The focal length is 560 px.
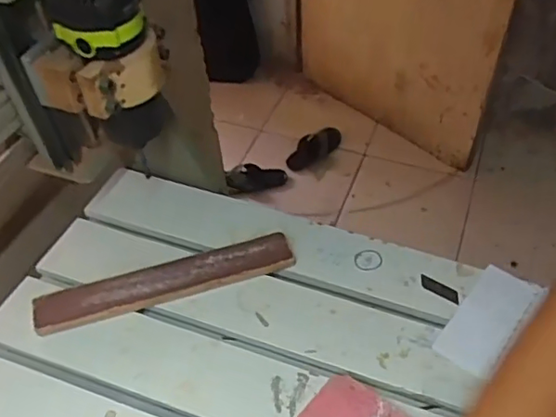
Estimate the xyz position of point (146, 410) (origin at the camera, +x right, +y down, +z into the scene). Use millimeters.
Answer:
(-137, 214, 584)

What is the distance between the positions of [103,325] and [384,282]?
33.4cm

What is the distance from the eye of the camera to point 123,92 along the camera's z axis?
565 millimetres

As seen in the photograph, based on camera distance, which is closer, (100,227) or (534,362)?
(534,362)

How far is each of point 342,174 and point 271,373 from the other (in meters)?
1.358

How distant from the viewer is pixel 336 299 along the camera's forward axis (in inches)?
26.22

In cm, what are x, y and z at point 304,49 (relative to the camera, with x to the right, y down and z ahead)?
(10.8, -59.6, 217.7)

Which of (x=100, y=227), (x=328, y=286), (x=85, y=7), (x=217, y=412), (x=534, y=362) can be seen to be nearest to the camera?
(x=534, y=362)

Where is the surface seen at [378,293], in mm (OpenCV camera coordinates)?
(123, 104, 670)

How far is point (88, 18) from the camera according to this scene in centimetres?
51.7

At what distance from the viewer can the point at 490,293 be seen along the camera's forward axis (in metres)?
0.660

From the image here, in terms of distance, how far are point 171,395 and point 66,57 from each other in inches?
13.78

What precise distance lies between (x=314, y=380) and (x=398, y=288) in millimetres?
158

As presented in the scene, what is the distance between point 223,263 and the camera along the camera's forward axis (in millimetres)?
682

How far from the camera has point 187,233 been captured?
0.738 meters

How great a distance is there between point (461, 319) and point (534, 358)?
0.820ft

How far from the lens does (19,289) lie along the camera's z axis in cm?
69.9

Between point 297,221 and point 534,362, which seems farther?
point 297,221

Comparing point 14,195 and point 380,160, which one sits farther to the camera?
point 380,160

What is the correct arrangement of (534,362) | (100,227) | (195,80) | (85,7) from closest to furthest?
(534,362) < (85,7) < (100,227) < (195,80)

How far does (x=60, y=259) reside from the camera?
0.729m

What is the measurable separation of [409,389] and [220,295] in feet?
0.812

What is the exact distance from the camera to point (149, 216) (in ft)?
2.490
